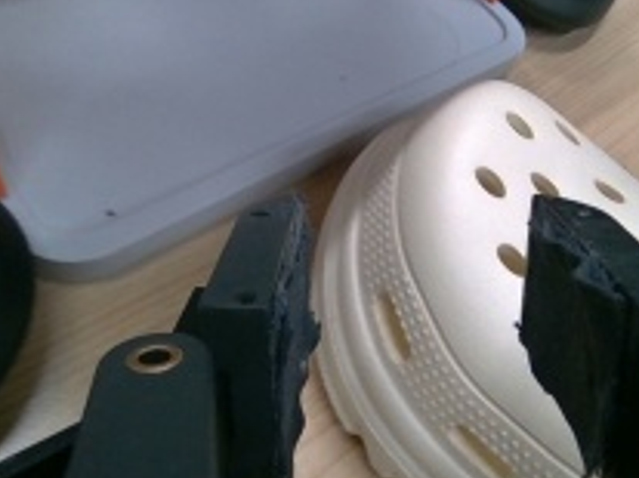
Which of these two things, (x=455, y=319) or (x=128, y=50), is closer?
(x=455, y=319)

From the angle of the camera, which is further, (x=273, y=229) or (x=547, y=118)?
(x=547, y=118)

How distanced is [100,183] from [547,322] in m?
0.147

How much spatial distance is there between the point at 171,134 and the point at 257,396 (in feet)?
0.515

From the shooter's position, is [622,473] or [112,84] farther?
[112,84]

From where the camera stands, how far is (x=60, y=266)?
0.187 meters

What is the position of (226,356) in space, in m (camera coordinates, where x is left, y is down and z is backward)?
(0.010, 0.013, -0.076)

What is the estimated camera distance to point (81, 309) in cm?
18.9

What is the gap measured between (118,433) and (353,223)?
129mm

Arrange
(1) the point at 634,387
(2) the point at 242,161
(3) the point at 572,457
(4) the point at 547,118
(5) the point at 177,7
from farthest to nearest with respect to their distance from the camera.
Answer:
(5) the point at 177,7 > (2) the point at 242,161 > (4) the point at 547,118 > (3) the point at 572,457 > (1) the point at 634,387

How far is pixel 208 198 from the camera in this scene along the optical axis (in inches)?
8.25

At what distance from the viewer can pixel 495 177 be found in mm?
174

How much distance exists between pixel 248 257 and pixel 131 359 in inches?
0.82

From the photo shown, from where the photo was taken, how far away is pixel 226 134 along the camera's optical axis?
0.226 m

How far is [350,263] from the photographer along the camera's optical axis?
0.182 metres

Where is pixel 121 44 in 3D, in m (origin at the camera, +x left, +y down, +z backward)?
(0.068, -0.067, -0.234)

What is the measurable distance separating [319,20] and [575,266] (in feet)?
0.689

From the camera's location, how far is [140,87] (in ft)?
0.743

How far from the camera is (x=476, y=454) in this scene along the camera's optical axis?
0.161 meters

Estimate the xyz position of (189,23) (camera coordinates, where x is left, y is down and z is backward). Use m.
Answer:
(0.047, -0.080, -0.249)

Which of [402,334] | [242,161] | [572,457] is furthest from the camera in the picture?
[242,161]

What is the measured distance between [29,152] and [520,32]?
0.724 ft

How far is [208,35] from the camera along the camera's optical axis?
0.815 feet
